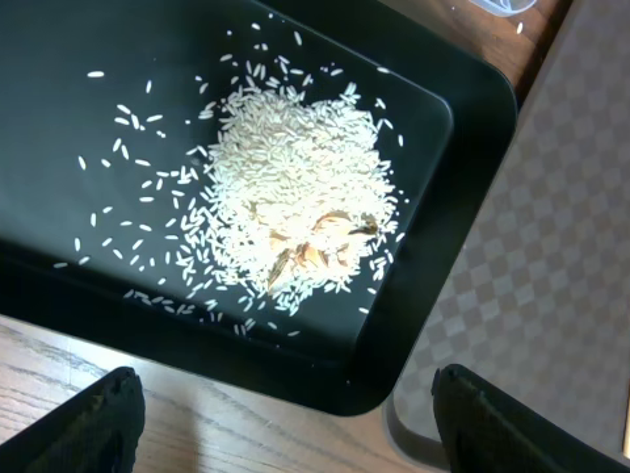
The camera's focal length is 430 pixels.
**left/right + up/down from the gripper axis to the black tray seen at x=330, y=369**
right: 27 millimeters, down: 108 millimeters

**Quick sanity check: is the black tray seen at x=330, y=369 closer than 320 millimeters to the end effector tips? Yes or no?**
yes

